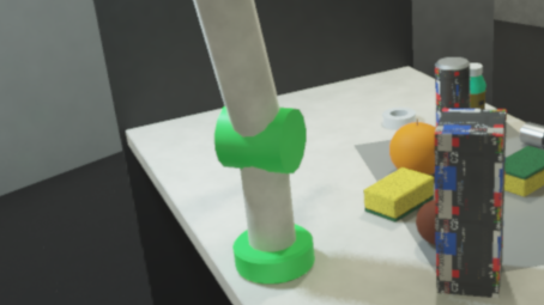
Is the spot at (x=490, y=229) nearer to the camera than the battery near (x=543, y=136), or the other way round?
spot at (x=490, y=229)

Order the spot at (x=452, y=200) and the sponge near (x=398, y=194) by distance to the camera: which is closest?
spot at (x=452, y=200)

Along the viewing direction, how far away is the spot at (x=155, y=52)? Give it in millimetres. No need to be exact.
1447

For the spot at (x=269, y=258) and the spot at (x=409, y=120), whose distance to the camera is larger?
spot at (x=409, y=120)

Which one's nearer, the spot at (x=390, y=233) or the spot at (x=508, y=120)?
spot at (x=390, y=233)

